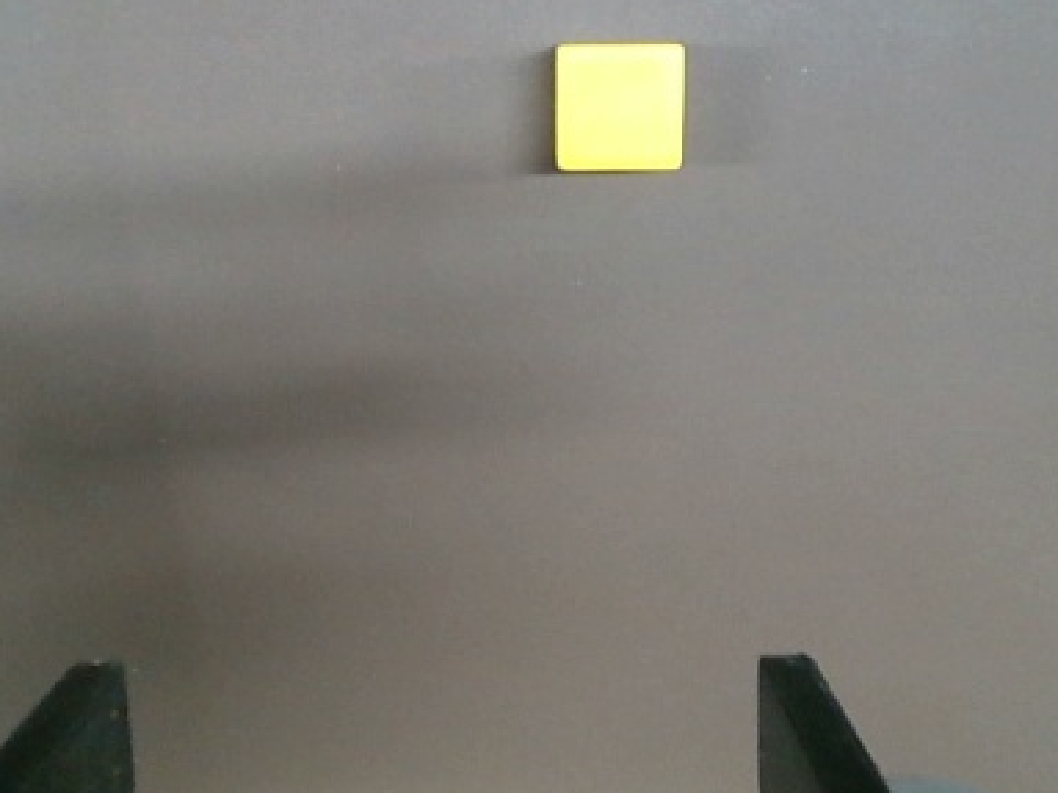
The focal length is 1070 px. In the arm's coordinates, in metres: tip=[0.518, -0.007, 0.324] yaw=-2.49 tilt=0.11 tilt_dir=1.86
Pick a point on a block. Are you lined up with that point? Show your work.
Block: at (622, 92)
Spot straight below the gripper: (512, 260)
Error right in the picture ~ 0.048 m
Error up in the picture ~ 0.076 m
Picture right, in the arm's axes = (cos(yaw), sin(yaw)) = (cos(-2.49), sin(-2.49)) = (-0.795, -0.606)
Picture up, in the arm's axes = (-sin(yaw), cos(yaw)) = (0.606, -0.795)
Move = error right * picture right + error up * picture up = 0.048 * (-0.795, -0.606) + 0.076 * (0.606, -0.795) = (0.008, -0.090) m
Goal = tip + move = (0.518, -0.007) + (0.008, -0.090) = (0.526, -0.097) m
Length of the move = sqrt(0.008**2 + (-0.090)**2) = 0.090 m
Lined up (within 0.02 m)? 0.090 >= 0.02, so no
